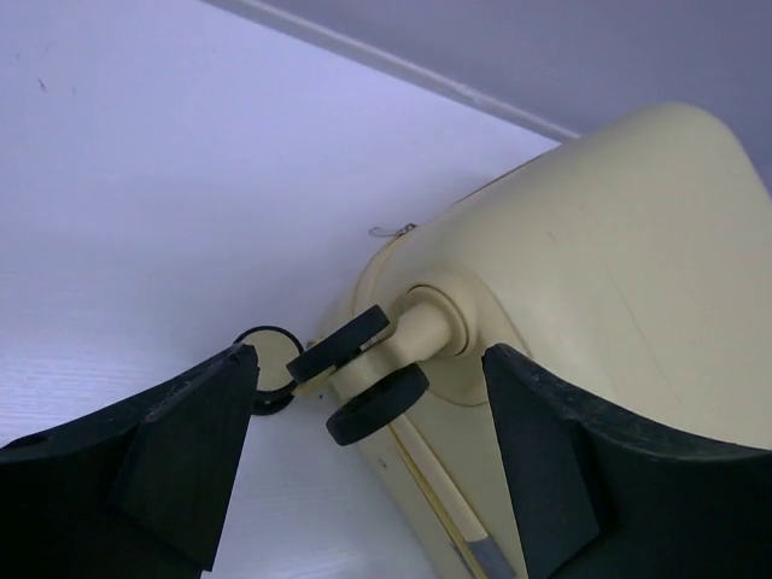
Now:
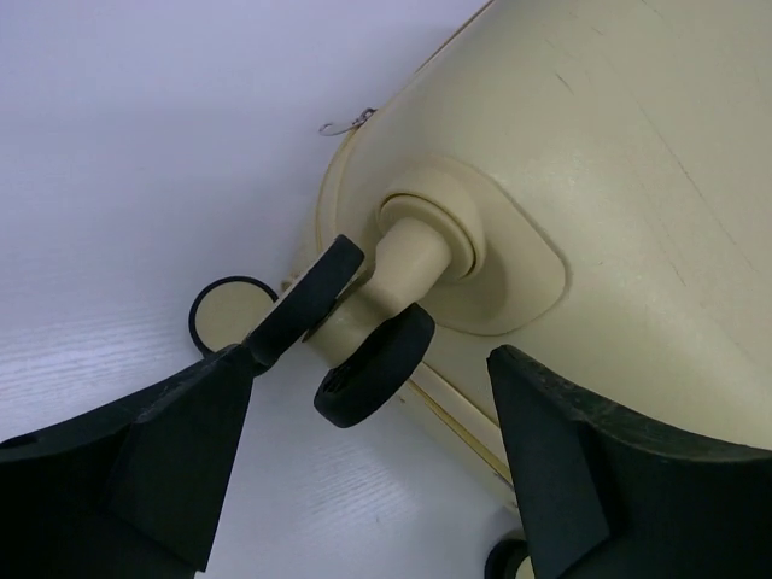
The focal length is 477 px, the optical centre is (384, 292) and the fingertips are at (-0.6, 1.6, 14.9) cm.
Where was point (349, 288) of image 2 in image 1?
[372, 342]
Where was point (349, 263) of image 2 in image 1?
[376, 324]
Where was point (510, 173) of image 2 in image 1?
[504, 289]
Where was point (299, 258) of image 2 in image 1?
[329, 324]
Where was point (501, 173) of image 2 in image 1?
[498, 288]
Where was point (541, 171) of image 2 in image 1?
[526, 294]
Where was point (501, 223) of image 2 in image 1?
[491, 322]
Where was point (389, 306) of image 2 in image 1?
[399, 359]
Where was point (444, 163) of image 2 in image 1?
[459, 271]
